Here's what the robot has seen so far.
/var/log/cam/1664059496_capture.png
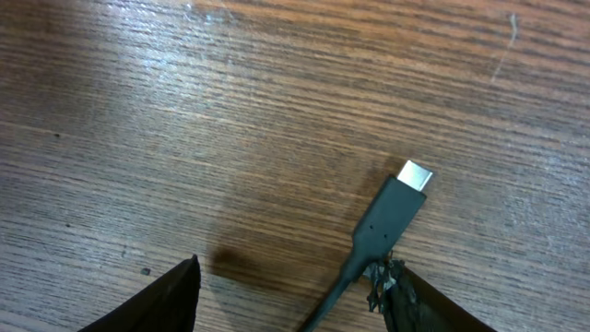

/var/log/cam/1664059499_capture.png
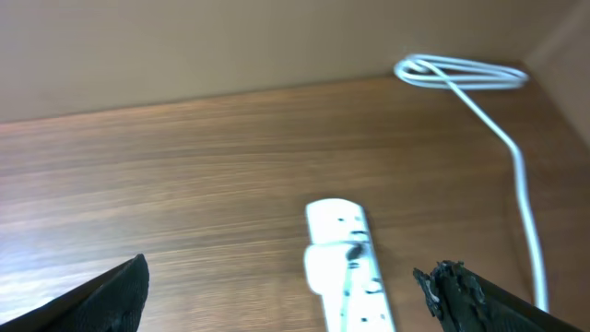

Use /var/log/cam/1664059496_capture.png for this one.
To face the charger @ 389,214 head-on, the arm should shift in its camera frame up.
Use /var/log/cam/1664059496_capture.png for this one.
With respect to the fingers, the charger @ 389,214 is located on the right.
